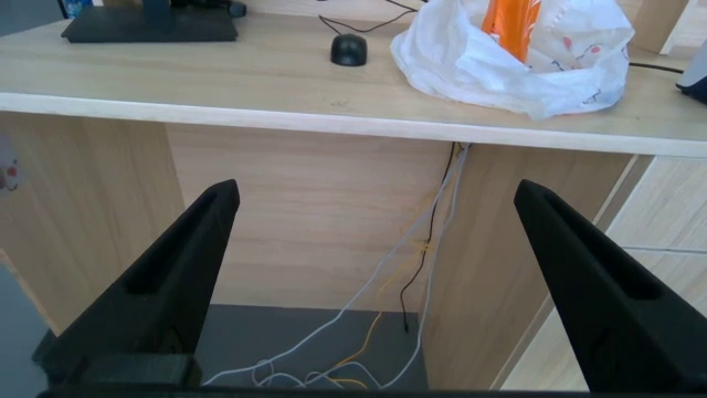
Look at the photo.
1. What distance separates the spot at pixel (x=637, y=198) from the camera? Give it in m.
0.43 m
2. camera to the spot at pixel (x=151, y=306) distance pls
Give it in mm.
77 mm
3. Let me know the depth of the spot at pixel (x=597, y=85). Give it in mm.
357 mm
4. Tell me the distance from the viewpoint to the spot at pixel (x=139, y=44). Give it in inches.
20 in
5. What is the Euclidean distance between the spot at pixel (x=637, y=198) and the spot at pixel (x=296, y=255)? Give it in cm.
89 cm
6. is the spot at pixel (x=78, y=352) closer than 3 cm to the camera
no
